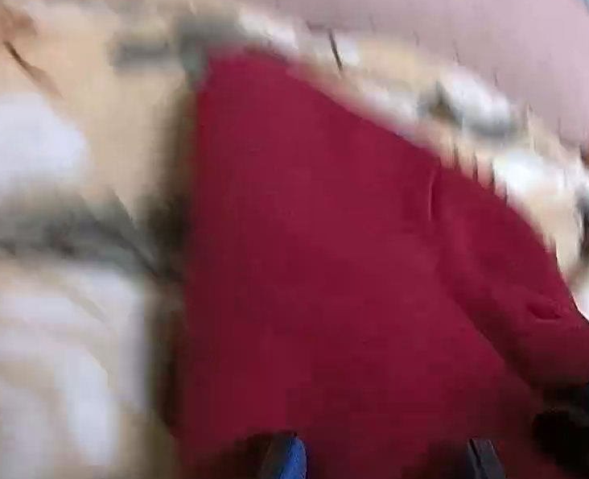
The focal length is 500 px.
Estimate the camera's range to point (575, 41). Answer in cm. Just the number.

47.1

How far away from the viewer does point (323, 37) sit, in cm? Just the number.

38.7

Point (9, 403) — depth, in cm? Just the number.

13.0

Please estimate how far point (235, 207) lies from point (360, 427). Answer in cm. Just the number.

9.2

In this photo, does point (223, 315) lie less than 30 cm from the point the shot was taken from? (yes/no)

Yes.

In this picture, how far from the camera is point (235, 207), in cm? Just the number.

18.0

